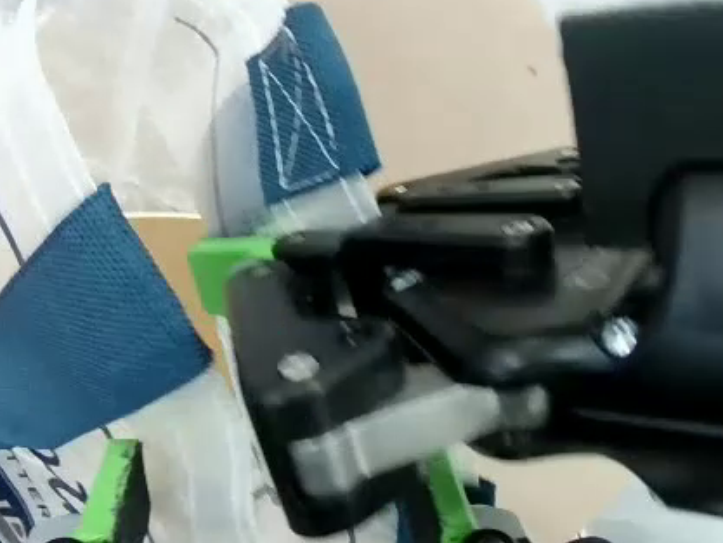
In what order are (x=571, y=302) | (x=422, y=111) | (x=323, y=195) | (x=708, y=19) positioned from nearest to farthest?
(x=708, y=19) → (x=571, y=302) → (x=323, y=195) → (x=422, y=111)

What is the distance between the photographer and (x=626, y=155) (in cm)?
7.6

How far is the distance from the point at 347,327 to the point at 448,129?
0.506 metres

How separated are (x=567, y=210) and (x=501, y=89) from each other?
0.553 m

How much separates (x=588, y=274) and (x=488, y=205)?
1.44 inches

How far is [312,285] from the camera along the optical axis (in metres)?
0.122

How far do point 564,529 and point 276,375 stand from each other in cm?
56.4

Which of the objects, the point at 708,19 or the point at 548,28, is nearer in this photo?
the point at 708,19

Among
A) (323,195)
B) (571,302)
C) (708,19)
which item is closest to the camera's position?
(708,19)

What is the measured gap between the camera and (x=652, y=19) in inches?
2.64

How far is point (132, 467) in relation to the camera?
0.423 feet

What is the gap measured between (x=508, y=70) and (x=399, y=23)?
14.3 cm

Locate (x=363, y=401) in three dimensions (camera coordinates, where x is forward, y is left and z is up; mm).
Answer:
(81, 0, -17)

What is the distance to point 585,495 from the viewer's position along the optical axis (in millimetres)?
574

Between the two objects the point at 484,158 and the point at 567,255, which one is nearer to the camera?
the point at 567,255

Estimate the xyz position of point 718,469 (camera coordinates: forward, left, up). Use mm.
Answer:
(72, -49, -25)

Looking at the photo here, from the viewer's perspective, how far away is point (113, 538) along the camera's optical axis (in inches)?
4.09

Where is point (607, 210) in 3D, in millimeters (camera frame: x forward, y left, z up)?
(81, -34, 9)

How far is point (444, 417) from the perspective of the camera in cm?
8.3

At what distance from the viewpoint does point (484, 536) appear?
107 millimetres

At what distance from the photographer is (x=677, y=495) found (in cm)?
8.0

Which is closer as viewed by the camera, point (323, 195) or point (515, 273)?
point (515, 273)
